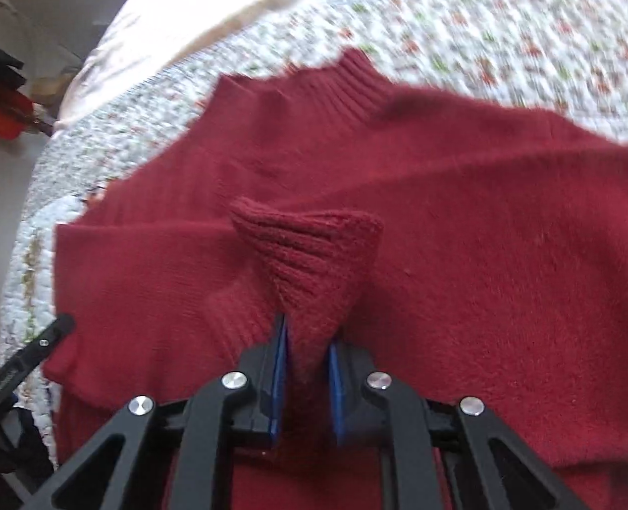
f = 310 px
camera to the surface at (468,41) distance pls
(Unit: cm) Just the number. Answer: 16.2
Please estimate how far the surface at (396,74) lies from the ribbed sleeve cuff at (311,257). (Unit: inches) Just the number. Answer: 6.1
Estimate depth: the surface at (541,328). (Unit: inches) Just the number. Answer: 4.1
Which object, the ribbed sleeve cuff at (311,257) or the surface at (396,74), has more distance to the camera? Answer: surface at (396,74)
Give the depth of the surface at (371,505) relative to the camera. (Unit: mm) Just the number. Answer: 108
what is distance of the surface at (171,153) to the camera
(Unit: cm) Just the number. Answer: 22.6
